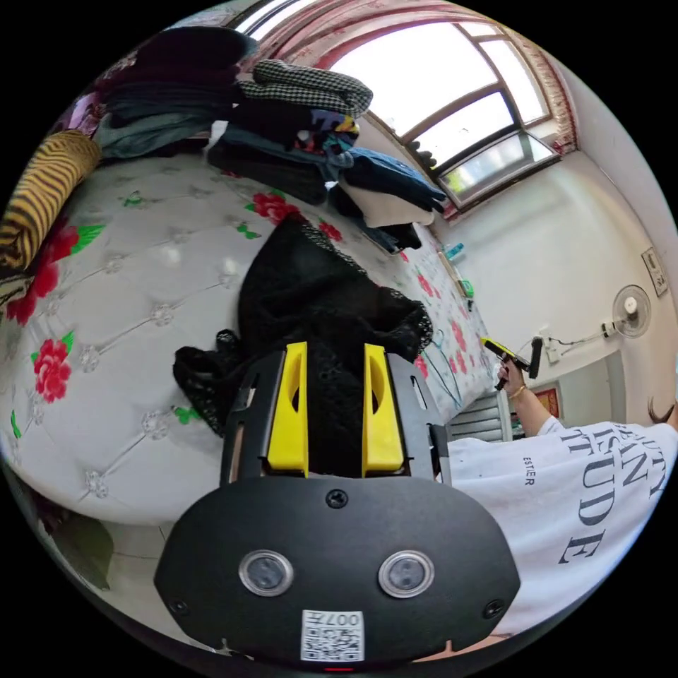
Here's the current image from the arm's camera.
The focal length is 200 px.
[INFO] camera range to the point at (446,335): 104.5 centimeters
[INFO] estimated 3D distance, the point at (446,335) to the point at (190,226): 120.5 centimeters
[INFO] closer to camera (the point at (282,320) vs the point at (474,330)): the point at (282,320)
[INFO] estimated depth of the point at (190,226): 32.0 centimeters
